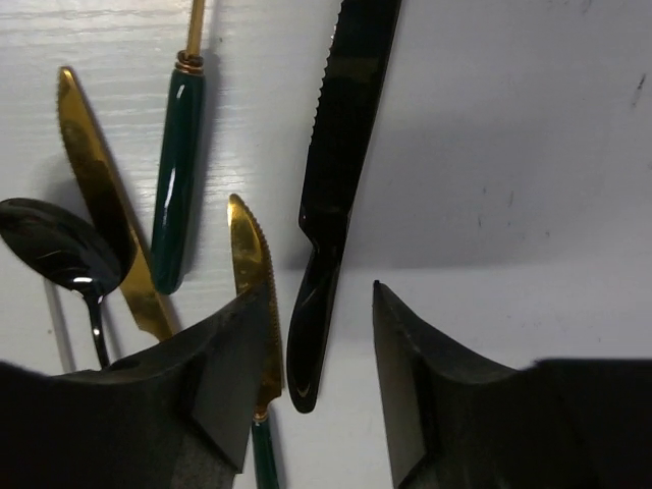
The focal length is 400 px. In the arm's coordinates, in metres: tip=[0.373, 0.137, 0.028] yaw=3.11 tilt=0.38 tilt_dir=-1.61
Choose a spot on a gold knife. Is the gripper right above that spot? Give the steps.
Gold knife: at (89, 155)
Where the gripper would land: (321, 276)
Offset right in the image ≈ -0.078 m
Offset up in the image ≈ 0.050 m
Image right, in the arm's axes = (cos(yaw), sin(yaw)) = (cos(3.11), sin(3.11)) = (-1.000, 0.032)
Image up, in the arm's axes = (-sin(yaw), cos(yaw)) = (-0.032, -1.000)
Move = offset right × image right + offset up × image up = -0.078 × (-1.000, 0.032) + 0.050 × (-0.032, -1.000) = (0.076, -0.052) m
New position = tip + move = (0.373, 0.137) + (0.076, -0.052) = (0.449, 0.085) m
Distance to move = √(0.076² + (-0.052)²) = 0.092 m
Lined up (within 0.02 m)? 0.092 ≥ 0.02, so no
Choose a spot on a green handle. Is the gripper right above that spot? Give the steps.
Green handle: at (181, 131)
Where the gripper would land: (321, 276)
Offset right in the image ≈ -0.041 m
Offset up in the image ≈ 0.060 m
Image right, in the arm's axes = (cos(yaw), sin(yaw)) = (cos(3.11), sin(3.11)) = (-1.000, 0.032)
Image up, in the arm's axes = (-sin(yaw), cos(yaw)) = (-0.032, -1.000)
Move = offset right × image right + offset up × image up = -0.041 × (-1.000, 0.032) + 0.060 × (-0.032, -1.000) = (0.039, -0.061) m
New position = tip + move = (0.373, 0.137) + (0.039, -0.061) = (0.412, 0.076) m
Distance to move = √(0.039² + (-0.061)²) = 0.072 m
Lined up (within 0.02 m)? 0.072 ≥ 0.02, so no
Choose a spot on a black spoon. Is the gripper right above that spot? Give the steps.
Black spoon: at (53, 239)
Where the gripper would land: (321, 276)
Offset right in the image ≈ -0.087 m
Offset up in the image ≈ 0.026 m
Image right, in the arm's axes = (cos(yaw), sin(yaw)) = (cos(3.11), sin(3.11)) = (-1.000, 0.032)
Image up, in the arm's axes = (-sin(yaw), cos(yaw)) = (-0.032, -1.000)
Move = offset right × image right + offset up × image up = -0.087 × (-1.000, 0.032) + 0.026 × (-0.032, -1.000) = (0.086, -0.029) m
New position = tip + move = (0.373, 0.137) + (0.086, -0.029) = (0.459, 0.108) m
Distance to move = √(0.086² + (-0.029)²) = 0.091 m
Lined up (within 0.02 m)? 0.091 ≥ 0.02, so no
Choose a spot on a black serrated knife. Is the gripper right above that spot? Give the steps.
Black serrated knife: at (361, 48)
Where the gripper would land: (321, 276)
Offset right in the image ≈ 0.013 m
Offset up in the image ≈ 0.081 m
Image right, in the arm's axes = (cos(yaw), sin(yaw)) = (cos(3.11), sin(3.11)) = (-1.000, 0.032)
Image up, in the arm's axes = (-sin(yaw), cos(yaw)) = (-0.032, -1.000)
Move = offset right × image right + offset up × image up = 0.013 × (-1.000, 0.032) + 0.081 × (-0.032, -1.000) = (-0.016, -0.081) m
New position = tip + move = (0.373, 0.137) + (-0.016, -0.081) = (0.357, 0.056) m
Distance to move = √((-0.016)² + (-0.081)²) = 0.083 m
Lined up (within 0.02 m)? 0.083 ≥ 0.02, so no
